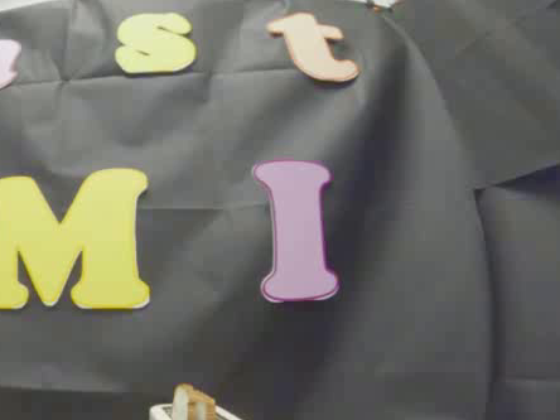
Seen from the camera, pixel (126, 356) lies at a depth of 655 mm.
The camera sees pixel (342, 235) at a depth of 798 mm.
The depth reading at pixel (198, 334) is 699 mm.
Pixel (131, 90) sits 897 mm from the camera.
